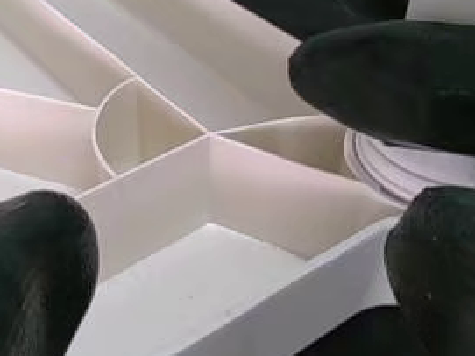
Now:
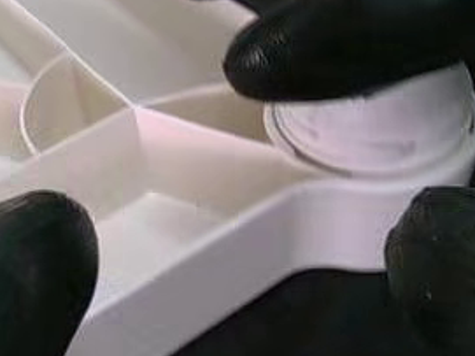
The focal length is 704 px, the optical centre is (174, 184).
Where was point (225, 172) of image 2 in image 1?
[301, 207]
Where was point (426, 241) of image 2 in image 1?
on the gripper
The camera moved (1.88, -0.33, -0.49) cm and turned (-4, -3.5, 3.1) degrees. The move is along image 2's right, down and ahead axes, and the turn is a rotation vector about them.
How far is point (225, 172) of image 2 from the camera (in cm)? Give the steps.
Match in image 1: (301, 207)
Lens distortion: small
Without the rotation = (301, 207) rotated by (4, 3.5, -3.1) degrees = (346, 150)
Shift in x = 346 − 225 = 121 px
Pixels from centre = 346 − 174 = 172 px
Depth = (focal length × move right − pixels from centre × move ahead) / shift = (704 × 1.88 − 172 × (-0.49)) / 121 = (1323.52 − (-84.28)) / 121 = 1407.8 / 121 = 11.6 cm
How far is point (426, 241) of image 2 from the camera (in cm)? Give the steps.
Match in image 1: it moves with the camera, so can't triangulate
Depth ≈ 8.6 cm
